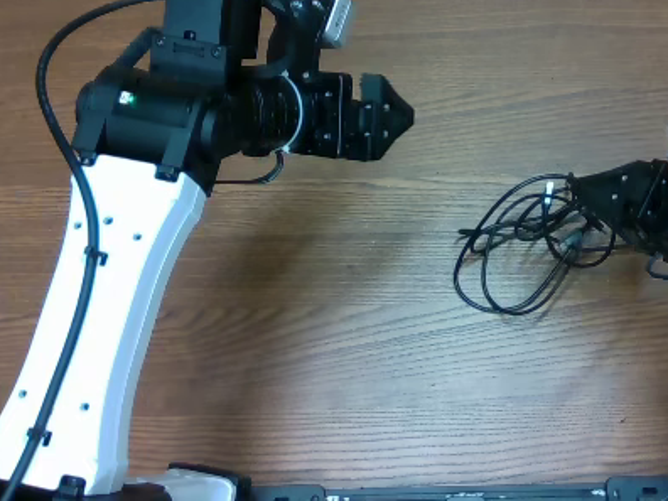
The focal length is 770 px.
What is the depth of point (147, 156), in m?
0.43
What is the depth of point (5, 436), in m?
0.39
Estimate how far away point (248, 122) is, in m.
0.54
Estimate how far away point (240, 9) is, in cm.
50.9
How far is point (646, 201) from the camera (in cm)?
68.5
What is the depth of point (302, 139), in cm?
58.9
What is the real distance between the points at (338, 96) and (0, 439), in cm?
31.1
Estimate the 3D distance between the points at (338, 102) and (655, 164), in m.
0.30
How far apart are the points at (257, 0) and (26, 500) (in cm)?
33.6
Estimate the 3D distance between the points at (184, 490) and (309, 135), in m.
0.28
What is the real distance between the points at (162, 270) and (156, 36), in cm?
15.4
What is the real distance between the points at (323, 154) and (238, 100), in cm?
11.4
